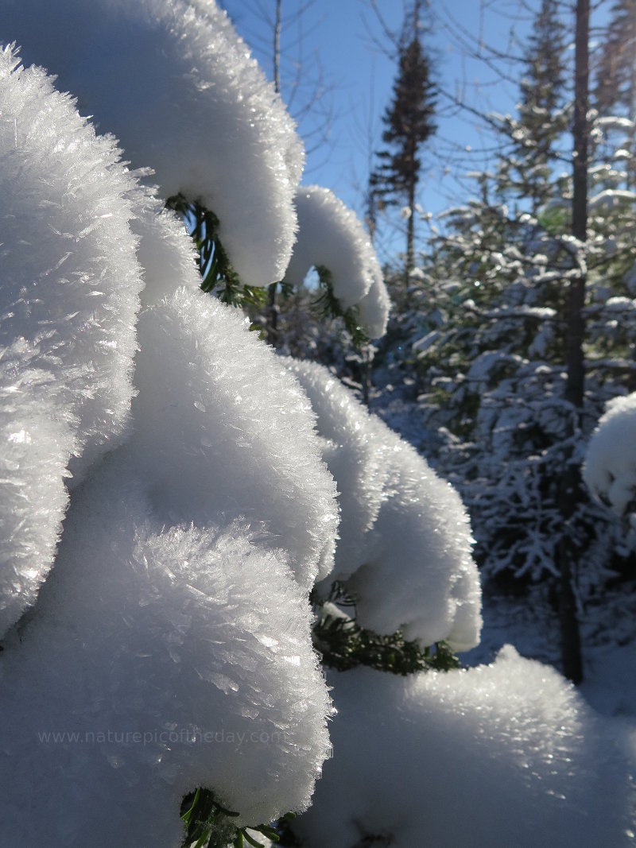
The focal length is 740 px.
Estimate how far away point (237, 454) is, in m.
0.264
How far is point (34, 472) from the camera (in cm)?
21.3
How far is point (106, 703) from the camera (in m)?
0.219
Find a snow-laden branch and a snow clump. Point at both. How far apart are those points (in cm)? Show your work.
Snow-laden branch: pixel (340, 257), depth ~ 46.2 cm
Snow clump: pixel (395, 525), depth ~ 41.6 cm
Gap across the image ~ 16.3 cm
Depth gap = 46.2 - 41.6 = 4.6 cm
Straight-line distance = sqrt(gap across the image**2 + depth gap**2) = sqrt(16.3**2 + 4.6**2) = 16.9 cm
